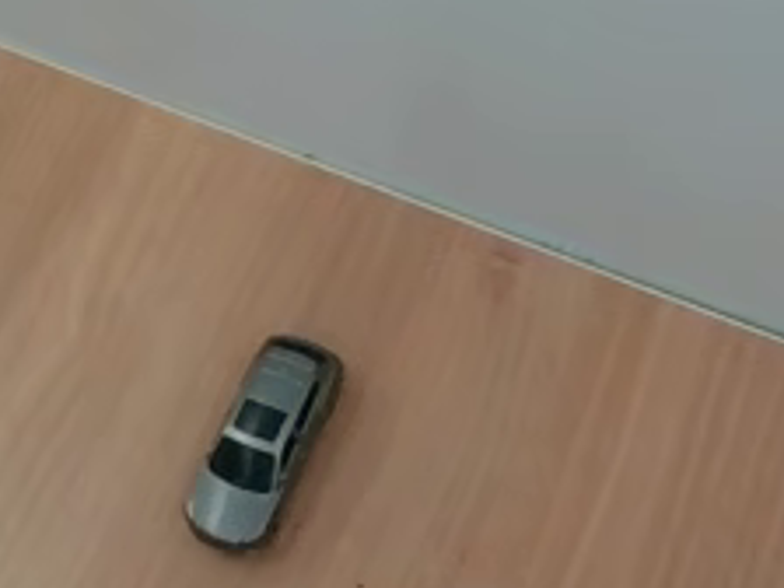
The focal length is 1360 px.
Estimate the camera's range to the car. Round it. 40 centimeters
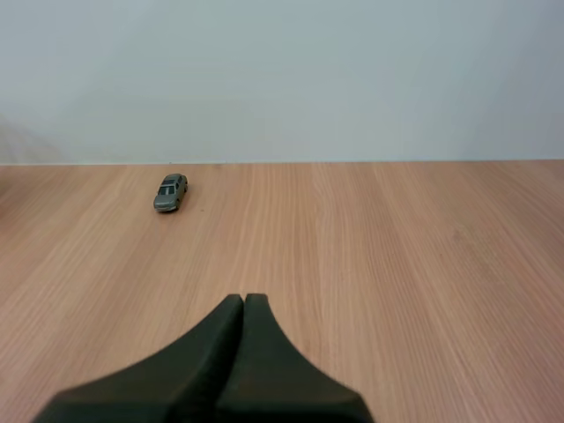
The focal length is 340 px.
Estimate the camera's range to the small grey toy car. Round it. 40 centimeters
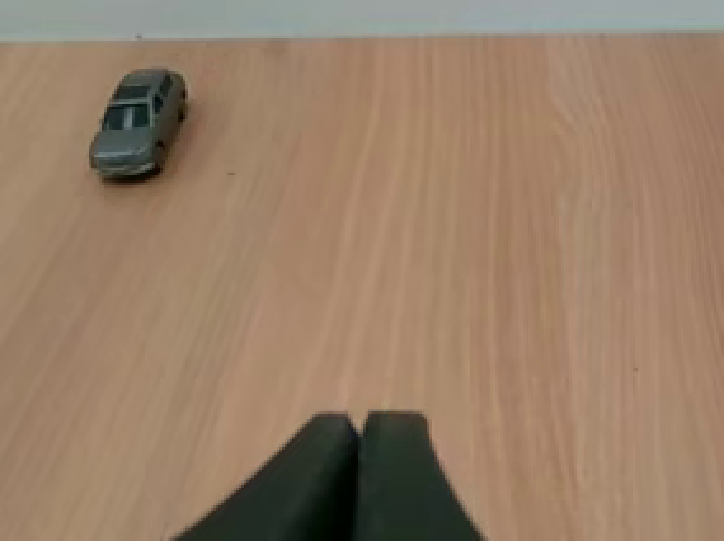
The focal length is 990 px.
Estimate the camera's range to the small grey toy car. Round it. 40 centimeters
